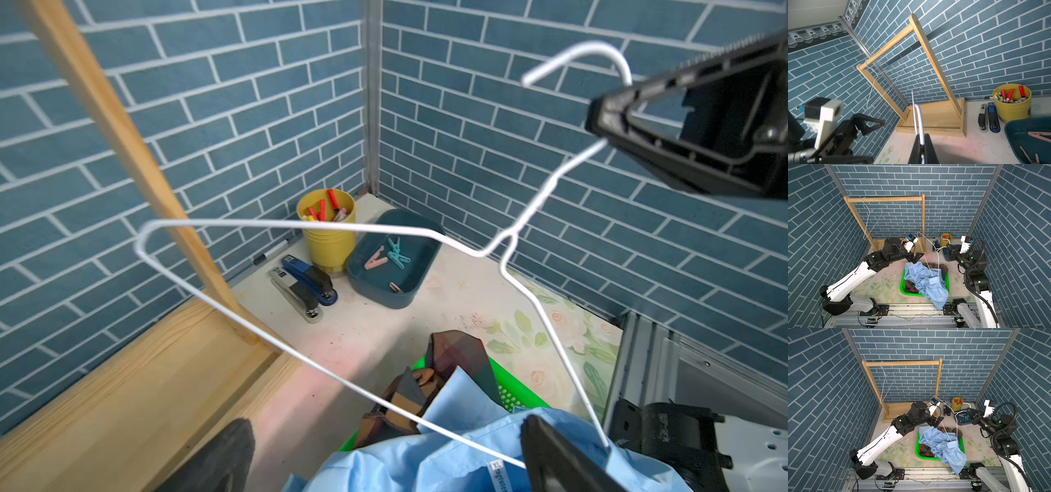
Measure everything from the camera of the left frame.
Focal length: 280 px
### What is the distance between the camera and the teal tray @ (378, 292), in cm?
It's roughly 56.0 cm from the lens.

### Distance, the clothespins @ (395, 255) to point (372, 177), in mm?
roughly 311 mm

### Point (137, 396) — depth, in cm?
I'd say 44.8 cm.

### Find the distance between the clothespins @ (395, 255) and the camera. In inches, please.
About 26.4 in.

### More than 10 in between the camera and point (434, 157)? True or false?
True

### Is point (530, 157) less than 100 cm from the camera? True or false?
True

